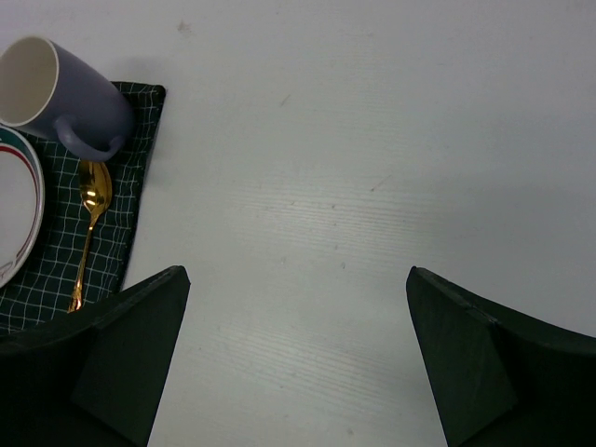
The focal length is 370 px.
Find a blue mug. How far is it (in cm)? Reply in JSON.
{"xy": [54, 98], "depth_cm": 29.1}
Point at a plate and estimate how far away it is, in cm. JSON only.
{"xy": [21, 176], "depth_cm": 41.8}
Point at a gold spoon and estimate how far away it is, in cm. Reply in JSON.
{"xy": [94, 181], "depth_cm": 37.0}
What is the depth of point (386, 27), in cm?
32.3
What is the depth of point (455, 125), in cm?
29.3
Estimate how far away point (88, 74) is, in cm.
32.0
